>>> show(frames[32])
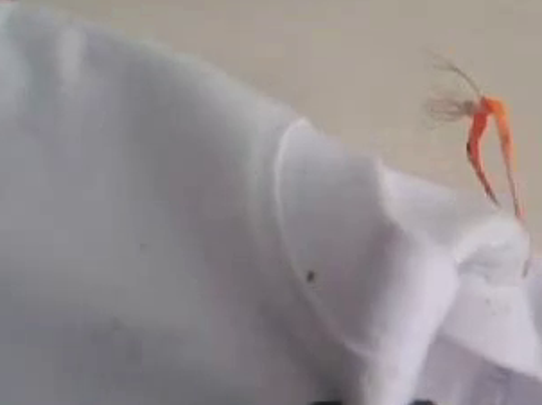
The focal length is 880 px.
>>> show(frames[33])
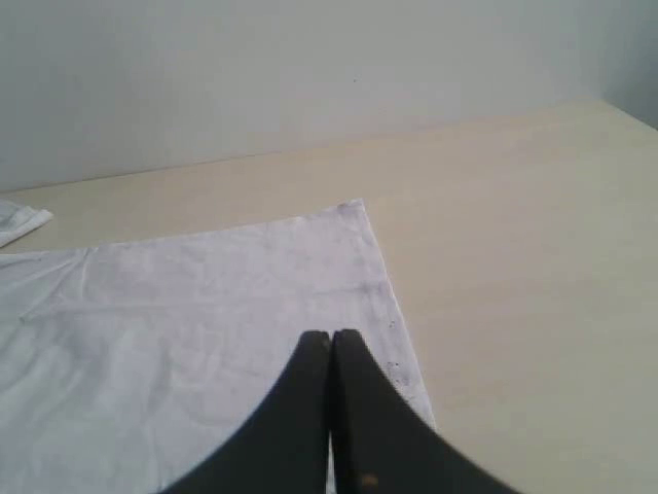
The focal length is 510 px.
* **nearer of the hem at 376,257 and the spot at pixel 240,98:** The hem at 376,257.
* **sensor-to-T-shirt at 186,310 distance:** 0.417 m.
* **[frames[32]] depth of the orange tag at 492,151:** 0.279 m.
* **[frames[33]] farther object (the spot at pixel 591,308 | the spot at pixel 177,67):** The spot at pixel 177,67.
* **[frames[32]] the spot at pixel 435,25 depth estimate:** 0.294 m.
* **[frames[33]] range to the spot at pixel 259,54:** 0.589 m.
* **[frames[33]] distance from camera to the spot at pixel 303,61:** 0.600 m.
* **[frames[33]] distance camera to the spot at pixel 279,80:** 0.611 m.
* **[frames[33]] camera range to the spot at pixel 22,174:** 0.651 m.
